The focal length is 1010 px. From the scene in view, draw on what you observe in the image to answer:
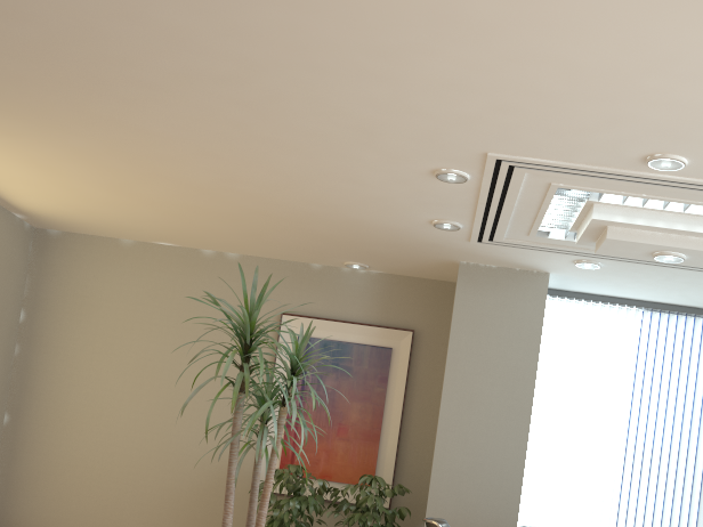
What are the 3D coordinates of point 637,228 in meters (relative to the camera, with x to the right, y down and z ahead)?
(1.89, -0.23, 6.69)

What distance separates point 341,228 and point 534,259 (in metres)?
1.61

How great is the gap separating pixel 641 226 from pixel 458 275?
2449 millimetres

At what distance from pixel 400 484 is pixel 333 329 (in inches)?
67.0

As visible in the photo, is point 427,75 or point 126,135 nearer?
point 427,75

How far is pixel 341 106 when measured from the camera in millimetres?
5642

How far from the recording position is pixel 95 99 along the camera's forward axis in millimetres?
6165

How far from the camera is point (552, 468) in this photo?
9.21 meters

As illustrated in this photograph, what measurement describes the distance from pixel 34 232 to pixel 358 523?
4371 millimetres

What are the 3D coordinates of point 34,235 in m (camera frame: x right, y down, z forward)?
(-3.09, -0.25, 10.16)

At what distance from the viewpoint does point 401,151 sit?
621 centimetres

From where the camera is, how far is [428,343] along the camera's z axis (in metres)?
9.67

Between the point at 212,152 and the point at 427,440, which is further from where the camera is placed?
the point at 427,440

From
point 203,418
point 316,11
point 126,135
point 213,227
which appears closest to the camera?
point 316,11

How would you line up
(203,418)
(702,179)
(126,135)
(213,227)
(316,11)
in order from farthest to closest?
(203,418) → (213,227) → (126,135) → (702,179) → (316,11)

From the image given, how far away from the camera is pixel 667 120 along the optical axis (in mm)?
5115

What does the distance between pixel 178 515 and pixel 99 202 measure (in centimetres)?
302

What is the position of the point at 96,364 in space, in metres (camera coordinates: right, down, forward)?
(-2.47, 0.98, 9.85)

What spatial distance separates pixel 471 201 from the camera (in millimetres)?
7017

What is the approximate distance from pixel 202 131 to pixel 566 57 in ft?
8.58

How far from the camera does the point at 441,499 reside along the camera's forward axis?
8441 millimetres

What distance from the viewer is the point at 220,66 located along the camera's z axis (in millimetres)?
5360

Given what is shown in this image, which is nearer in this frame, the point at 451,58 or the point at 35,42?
the point at 451,58
